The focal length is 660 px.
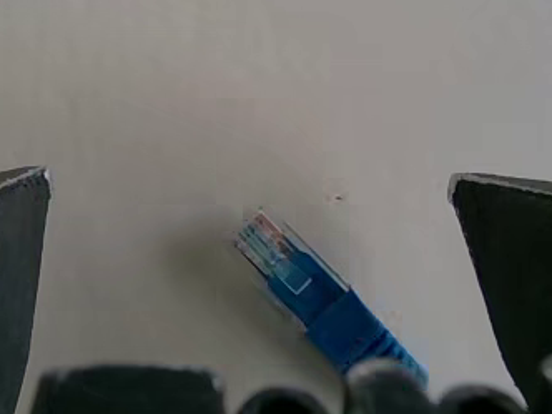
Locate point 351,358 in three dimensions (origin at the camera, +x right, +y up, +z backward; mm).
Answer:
(11, -23, -103)

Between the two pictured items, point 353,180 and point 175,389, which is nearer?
point 175,389

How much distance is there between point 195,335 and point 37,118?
1.85 inches

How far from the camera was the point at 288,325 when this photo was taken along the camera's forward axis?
4.39 inches

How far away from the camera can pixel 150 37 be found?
123 millimetres

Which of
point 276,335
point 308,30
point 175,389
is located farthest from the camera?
point 308,30

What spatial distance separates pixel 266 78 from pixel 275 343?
4.9 centimetres

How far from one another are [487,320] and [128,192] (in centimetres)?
6.3

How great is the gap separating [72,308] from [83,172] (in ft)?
0.08

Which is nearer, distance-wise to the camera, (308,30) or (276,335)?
(276,335)

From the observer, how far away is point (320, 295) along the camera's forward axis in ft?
0.35

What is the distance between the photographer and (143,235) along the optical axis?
110mm

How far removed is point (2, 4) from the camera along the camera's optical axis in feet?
0.39

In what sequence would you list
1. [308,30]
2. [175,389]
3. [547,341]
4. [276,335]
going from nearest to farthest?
[175,389] → [547,341] → [276,335] → [308,30]

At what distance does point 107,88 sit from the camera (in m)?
0.12

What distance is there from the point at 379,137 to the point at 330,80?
15mm

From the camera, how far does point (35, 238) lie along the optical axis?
9.6cm

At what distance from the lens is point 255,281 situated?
112 mm

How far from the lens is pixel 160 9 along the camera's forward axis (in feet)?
0.41

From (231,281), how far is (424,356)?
33mm

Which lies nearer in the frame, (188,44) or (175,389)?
(175,389)

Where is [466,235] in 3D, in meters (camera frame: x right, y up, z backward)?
(0.032, -0.005, -0.115)

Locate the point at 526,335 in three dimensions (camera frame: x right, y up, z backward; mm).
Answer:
(31, -16, -88)
